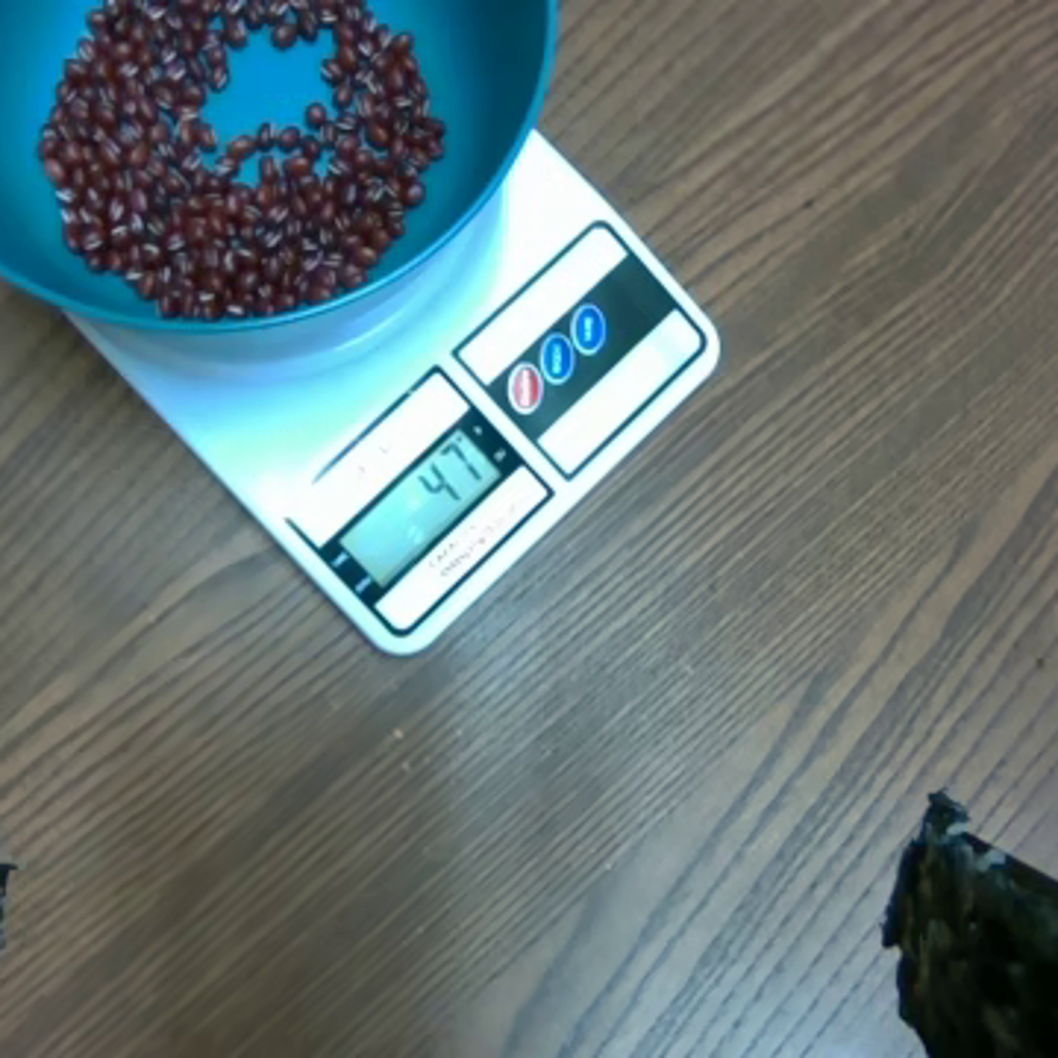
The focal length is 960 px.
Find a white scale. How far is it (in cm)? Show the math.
Location: (407, 424)
Edges: (237, 494), (581, 174)
Apparent size = √((581 - 237)² + (494 - 174)²) = 470 px
Physical size ≈ 15.2 cm
Depth = focal length × physical size / apparent size = 960 × 15.2 / 470 = 31.0 cm
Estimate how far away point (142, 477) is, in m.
0.312
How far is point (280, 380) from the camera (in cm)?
29.6
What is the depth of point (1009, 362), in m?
0.338
